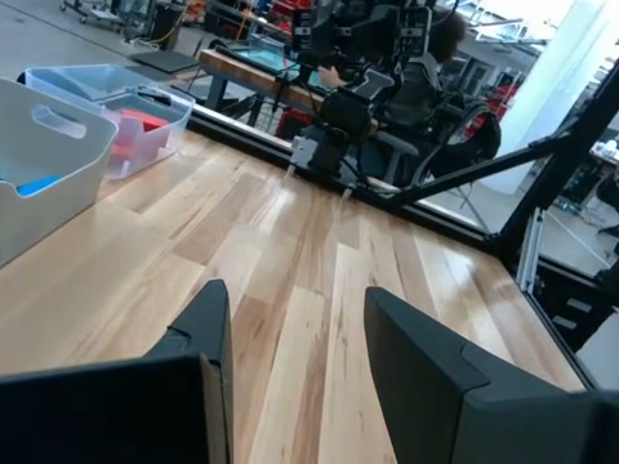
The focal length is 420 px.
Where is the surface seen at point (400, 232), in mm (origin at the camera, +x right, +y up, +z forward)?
(151, -1, 708)

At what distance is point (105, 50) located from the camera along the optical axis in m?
3.835

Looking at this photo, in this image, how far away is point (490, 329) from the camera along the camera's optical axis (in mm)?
530

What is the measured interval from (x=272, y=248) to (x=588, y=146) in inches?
22.19

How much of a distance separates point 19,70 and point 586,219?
4721 millimetres

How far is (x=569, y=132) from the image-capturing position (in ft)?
2.273

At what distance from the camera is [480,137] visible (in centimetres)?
176.5

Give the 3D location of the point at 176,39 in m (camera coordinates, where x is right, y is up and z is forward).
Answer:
(-1.375, 1.981, 4.235)

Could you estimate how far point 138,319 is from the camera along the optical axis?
315mm

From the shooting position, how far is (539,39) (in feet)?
11.825

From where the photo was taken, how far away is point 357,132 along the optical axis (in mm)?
714

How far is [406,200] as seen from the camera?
77.0 cm

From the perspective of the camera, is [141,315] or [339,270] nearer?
[141,315]

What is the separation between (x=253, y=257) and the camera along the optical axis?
456mm

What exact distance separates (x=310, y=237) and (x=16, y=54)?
345.0 cm

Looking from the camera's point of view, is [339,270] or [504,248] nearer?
[339,270]

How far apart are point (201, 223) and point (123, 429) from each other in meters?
0.450

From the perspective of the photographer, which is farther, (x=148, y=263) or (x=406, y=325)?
(x=148, y=263)

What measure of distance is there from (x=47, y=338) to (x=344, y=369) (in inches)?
8.98

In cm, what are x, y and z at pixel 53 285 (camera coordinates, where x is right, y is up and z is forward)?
(-19.5, -4.1, 30.9)

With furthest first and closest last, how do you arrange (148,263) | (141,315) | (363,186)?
(363,186)
(148,263)
(141,315)

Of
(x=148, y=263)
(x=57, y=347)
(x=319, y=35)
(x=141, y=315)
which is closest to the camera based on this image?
(x=57, y=347)

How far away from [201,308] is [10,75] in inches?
129.64
